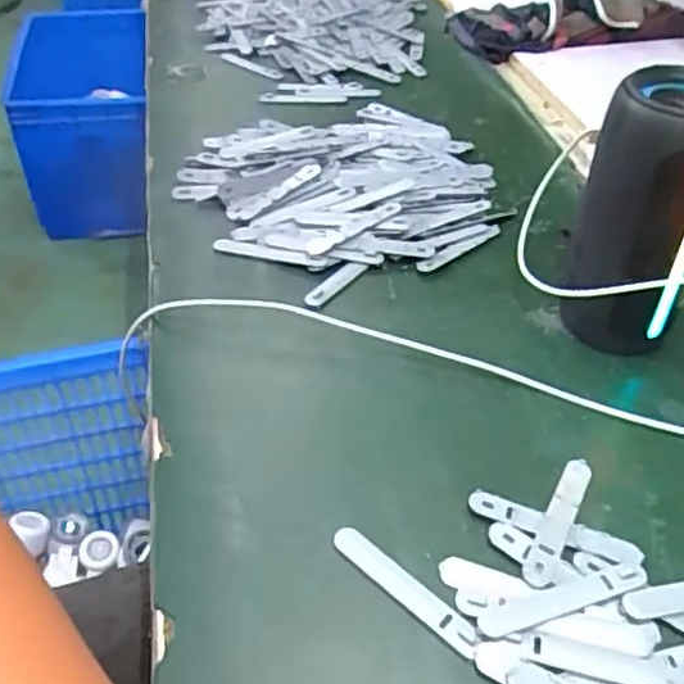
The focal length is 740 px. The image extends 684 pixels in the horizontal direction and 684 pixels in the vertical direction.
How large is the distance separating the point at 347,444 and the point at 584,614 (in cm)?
16.3

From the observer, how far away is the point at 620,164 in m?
0.448

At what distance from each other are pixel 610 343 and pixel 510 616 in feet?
0.731

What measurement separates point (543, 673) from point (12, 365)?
80.4 cm

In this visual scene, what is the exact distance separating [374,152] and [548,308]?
247 mm

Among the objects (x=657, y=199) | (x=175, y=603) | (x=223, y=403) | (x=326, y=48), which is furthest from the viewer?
(x=326, y=48)

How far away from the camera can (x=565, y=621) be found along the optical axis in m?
0.377

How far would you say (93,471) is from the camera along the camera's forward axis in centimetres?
114.6

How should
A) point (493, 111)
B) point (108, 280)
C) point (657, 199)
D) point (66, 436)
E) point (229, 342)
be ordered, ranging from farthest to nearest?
1. point (108, 280)
2. point (66, 436)
3. point (493, 111)
4. point (229, 342)
5. point (657, 199)

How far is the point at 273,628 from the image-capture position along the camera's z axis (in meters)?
0.381

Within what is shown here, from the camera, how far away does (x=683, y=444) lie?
18.29 inches

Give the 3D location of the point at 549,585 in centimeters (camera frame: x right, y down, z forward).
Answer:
(10.8, 12.6, 39.0)

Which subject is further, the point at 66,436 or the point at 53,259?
the point at 53,259

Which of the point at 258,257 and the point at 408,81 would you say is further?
the point at 408,81

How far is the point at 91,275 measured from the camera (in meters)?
1.733

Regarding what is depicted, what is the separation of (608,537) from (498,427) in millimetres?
91

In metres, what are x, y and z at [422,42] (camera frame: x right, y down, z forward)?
(0.104, -0.386, 0.928)

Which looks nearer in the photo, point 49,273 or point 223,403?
point 223,403

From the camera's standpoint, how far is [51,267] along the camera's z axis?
5.777 feet

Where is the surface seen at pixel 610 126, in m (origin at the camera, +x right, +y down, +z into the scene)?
(0.169, -0.136, 0.454)

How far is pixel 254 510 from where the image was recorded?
42.9 cm

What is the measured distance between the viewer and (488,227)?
626 mm

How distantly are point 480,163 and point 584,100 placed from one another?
0.982 ft
